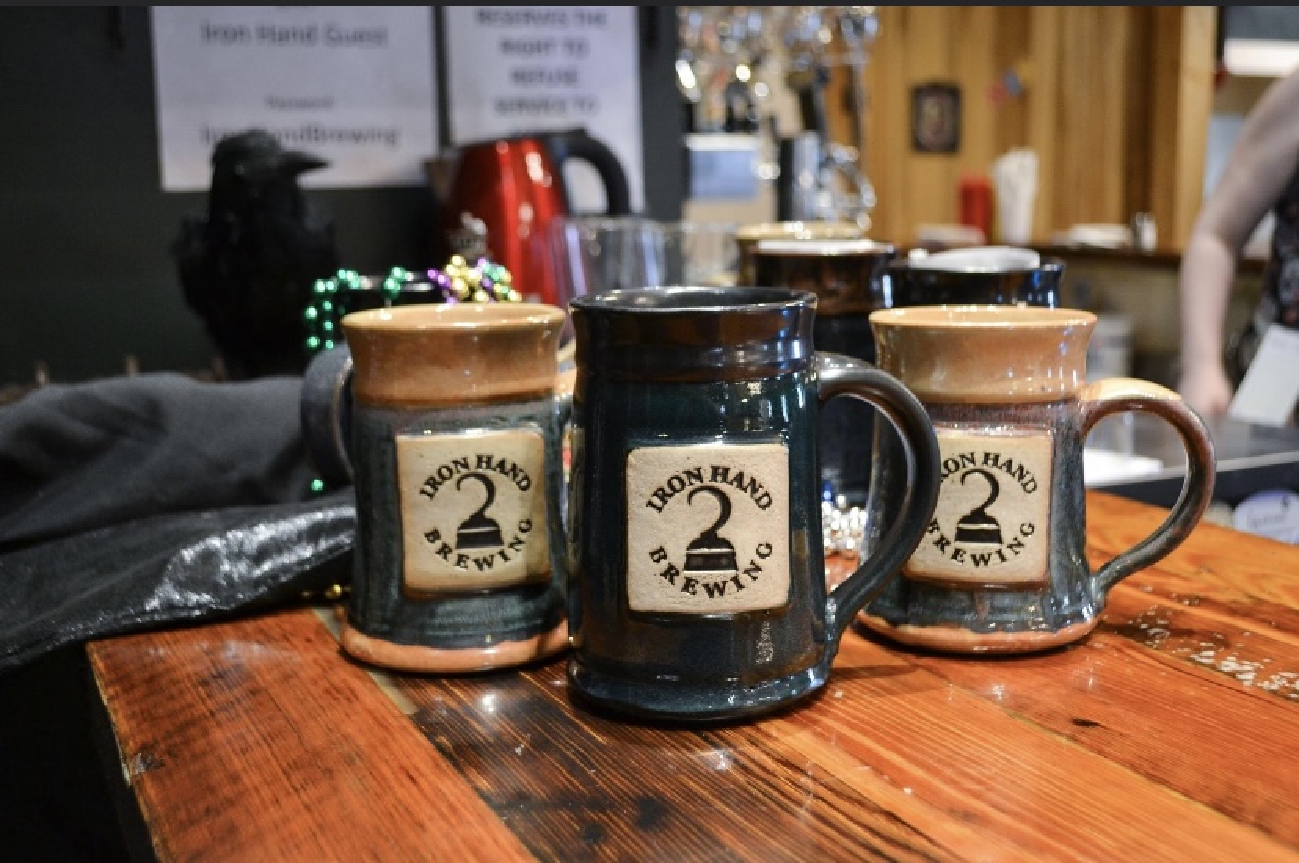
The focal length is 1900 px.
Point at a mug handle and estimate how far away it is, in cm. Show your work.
Location: (916, 479)
Opposite edges: (838, 642), (885, 372)
Apparent span = √((885 − 838)² + (642 − 372)²) = 274 px
True span ≈ 10.2 cm
Distance = focal length × true span ÷ apparent span = 1900 × 10.2 ÷ 274 = 70.7 cm
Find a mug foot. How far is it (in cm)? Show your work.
Location: (687, 695)
Opposite edges: (574, 692), (816, 689)
Apparent span = √((816 − 574)² + (692 − 689)²) = 242 px
True span ≈ 8.7 cm
Distance = focal length × true span ÷ apparent span = 1900 × 8.7 ÷ 242 = 68.3 cm
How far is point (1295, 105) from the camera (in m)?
1.72
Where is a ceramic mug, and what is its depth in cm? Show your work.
Location: (716, 501)
Opposite edges: (703, 717), (725, 287)
Apparent span = √((725 − 703)² + (717 − 287)²) = 431 px
True span ≈ 15.5 cm
Distance = focal length × true span ÷ apparent span = 1900 × 15.5 ÷ 431 = 68.3 cm
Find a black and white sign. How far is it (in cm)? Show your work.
Location: (298, 88)
Opposite edges: (154, 79), (433, 98)
Apparent span = √((433 − 154)² + (98 − 79)²) = 280 px
True span ≈ 22.8 cm
Distance = focal length × true span ÷ apparent span = 1900 × 22.8 ÷ 280 = 154.7 cm
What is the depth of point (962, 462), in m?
0.74
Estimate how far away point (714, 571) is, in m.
0.68
